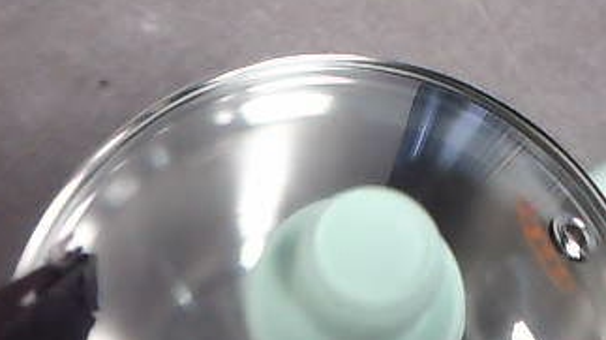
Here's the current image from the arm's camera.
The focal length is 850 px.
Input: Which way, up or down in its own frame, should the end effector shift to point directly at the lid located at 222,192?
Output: In the gripper's frame, pointing straight at the lid located at 222,192 requires the gripper to move down.
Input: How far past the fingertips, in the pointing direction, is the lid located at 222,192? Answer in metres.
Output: Close to 0.091 metres.
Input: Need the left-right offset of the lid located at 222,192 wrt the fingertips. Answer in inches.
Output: 2.0 inches to the left to line up with the lid located at 222,192.
